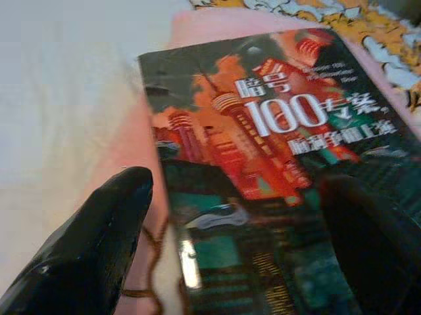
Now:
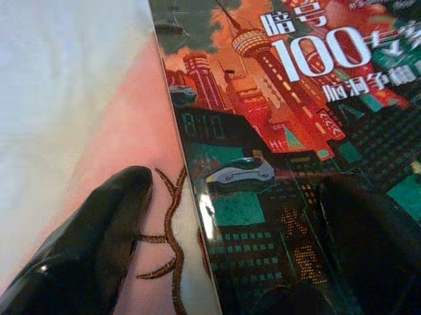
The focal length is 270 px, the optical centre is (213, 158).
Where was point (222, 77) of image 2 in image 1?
[202, 132]
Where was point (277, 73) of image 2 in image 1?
[250, 130]
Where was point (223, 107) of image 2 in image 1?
[202, 159]
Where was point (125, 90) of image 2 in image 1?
[114, 140]
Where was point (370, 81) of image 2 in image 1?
[327, 138]
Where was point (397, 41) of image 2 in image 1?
[346, 108]
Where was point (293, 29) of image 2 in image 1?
[262, 93]
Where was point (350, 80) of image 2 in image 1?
[311, 137]
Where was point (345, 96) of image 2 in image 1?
[307, 150]
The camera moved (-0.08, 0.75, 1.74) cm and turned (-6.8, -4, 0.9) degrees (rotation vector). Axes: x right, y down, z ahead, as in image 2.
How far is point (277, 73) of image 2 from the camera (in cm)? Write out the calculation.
Match in image 1: (250, 130)
Lens distortion: small
With the camera's turn undone = (250, 130) rotated by (6.8, 4, -0.9) degrees = (270, 96)
Shift in y = 96 − 73 = 23 px
Pixels from centre = 96 − 158 = -62 px
Depth = (focal length × move down − pixels from centre × move ahead) / shift = (270 × 0.75 − (-62) × 1.74) / 23 = (202.5 − (-107.88)) / 23 = 310.38 / 23 = 13.5 cm
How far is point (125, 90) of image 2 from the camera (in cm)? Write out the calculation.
Match in image 1: (114, 140)
Lens distortion: small
With the camera's turn undone = (114, 140) rotated by (6.8, 4, -0.9) degrees = (133, 110)
Shift in y = 110 − 90 = 20 px
Pixels from centre = 110 − 158 = -48 px
Depth = (focal length × move down − pixels from centre × move ahead) / shift = (270 × 0.75 − (-48) × 1.74) / 20 = (202.5 − (-83.52)) / 20 = 286.02 / 20 = 14.3 cm
